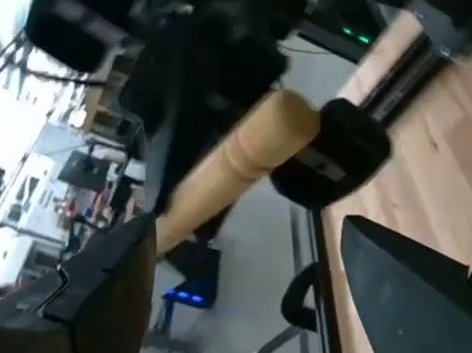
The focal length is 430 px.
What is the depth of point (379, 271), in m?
0.087
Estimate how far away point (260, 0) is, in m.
0.235
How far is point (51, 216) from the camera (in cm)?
405.2
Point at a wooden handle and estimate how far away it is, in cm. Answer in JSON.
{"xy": [274, 132], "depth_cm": 12.7}
